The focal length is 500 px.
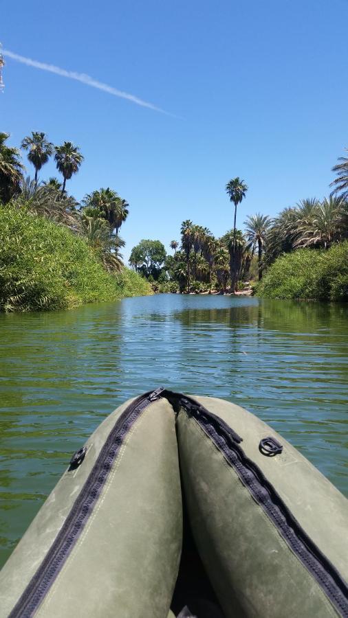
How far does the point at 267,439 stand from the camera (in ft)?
6.85

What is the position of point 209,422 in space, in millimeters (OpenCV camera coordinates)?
(153, 492, 2160)

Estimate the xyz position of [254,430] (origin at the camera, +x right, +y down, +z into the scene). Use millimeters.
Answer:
(345, 525, 2148)

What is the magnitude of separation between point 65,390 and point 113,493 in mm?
5198

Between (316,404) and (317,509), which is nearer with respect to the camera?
(317,509)

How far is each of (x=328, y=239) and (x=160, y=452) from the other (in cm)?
5365

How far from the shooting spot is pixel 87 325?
16859 mm

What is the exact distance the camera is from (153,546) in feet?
6.19

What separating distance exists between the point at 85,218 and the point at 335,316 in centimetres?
3830

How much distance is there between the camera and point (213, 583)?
202 centimetres

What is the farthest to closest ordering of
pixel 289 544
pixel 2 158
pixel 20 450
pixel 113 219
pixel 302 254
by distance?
pixel 113 219 → pixel 302 254 → pixel 2 158 → pixel 20 450 → pixel 289 544

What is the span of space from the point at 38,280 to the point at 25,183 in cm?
2072

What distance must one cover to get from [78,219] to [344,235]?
2743 centimetres

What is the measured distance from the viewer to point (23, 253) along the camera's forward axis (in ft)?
73.9

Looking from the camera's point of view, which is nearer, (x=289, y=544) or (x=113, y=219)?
(x=289, y=544)

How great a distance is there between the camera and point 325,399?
6488 mm

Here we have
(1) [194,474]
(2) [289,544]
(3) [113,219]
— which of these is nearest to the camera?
(2) [289,544]

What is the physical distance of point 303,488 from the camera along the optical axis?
6.30 feet

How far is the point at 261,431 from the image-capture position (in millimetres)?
2164

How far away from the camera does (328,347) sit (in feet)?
38.0

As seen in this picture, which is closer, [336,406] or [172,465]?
[172,465]

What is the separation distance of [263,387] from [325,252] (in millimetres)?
43681

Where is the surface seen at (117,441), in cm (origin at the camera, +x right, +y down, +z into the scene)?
(-24, 56, 208)
